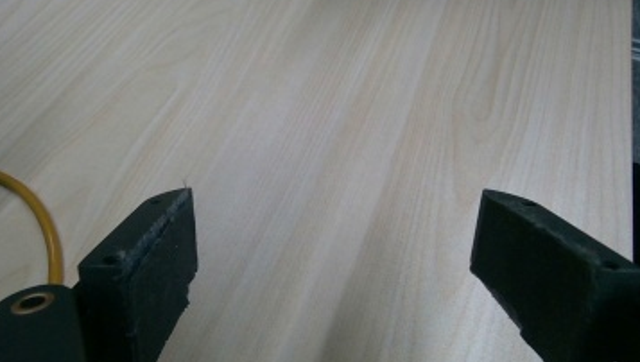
What is the depth value of point x=570, y=120? (in m) Round it. ~0.20 m.
Find the distance between point x=167, y=110 and the camera. (in m) Round it. ~0.21 m.
Distance of point x=106, y=9 from the lens? (in m) Round it. ~0.25 m.
Can you tell me which is farther away, point x=438, y=287 or point x=217, y=180? Point x=217, y=180.
From this vantage point, how far off is point x=271, y=323? (in m) Round it. ~0.15 m.
